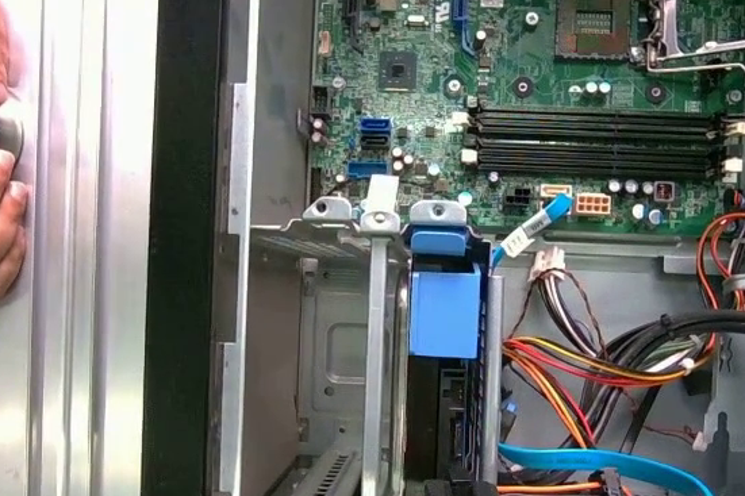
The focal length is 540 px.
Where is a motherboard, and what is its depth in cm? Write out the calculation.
Pixel: (494, 87)
Edges: (311, 102), (744, 102)
Size in the image = 744 - 311 = 433 px
Actual size ≈ 24.2 cm
Distance = focal length × actual size / size in the image = 540 × 24.2 / 433 = 30.2 cm
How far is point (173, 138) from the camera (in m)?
0.149
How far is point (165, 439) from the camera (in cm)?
15.0
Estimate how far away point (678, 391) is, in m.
0.314
